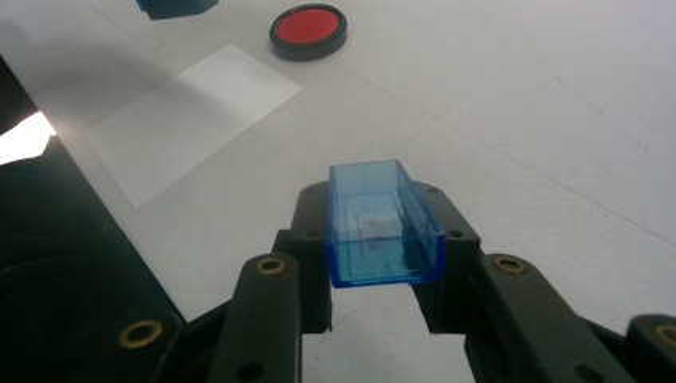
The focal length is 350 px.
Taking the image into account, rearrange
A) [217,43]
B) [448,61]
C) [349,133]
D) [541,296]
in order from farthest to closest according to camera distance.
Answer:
[217,43] → [448,61] → [349,133] → [541,296]

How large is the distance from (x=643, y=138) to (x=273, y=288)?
0.254 metres

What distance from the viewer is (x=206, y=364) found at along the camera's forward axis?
6.1 cm

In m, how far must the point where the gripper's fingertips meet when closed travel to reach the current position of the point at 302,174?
0.121

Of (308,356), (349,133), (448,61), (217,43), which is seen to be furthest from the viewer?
(217,43)

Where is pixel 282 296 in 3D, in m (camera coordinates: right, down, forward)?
(-0.010, 0.019, 0.063)

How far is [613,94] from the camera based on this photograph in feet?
0.770

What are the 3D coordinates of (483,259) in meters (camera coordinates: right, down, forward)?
(0.031, 0.015, 0.074)

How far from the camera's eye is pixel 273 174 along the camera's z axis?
0.758 feet

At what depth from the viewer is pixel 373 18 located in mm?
320

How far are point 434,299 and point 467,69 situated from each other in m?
0.236

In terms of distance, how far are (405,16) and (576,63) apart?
0.145 metres

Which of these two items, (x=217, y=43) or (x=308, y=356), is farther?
(x=217, y=43)

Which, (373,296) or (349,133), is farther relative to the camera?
(349,133)

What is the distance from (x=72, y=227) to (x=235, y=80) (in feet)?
0.526

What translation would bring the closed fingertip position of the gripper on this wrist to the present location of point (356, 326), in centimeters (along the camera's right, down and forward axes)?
(0.1, 6.1, 5.9)

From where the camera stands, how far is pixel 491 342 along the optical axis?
0.065 meters

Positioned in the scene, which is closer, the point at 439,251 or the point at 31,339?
the point at 439,251

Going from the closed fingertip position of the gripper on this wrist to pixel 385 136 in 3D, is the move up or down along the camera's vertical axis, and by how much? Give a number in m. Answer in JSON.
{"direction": "up", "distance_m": 0.044}

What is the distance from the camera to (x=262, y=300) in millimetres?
62

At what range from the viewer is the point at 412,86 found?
26.2 centimetres

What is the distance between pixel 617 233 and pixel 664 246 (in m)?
0.020

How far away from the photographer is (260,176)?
23.1cm

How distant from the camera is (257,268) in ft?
0.232

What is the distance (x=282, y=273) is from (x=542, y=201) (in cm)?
18.1

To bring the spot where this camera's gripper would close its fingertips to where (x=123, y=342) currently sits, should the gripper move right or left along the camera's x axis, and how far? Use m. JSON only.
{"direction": "left", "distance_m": 0.043}

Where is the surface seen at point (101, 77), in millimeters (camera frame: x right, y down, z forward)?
(-218, -105, 318)
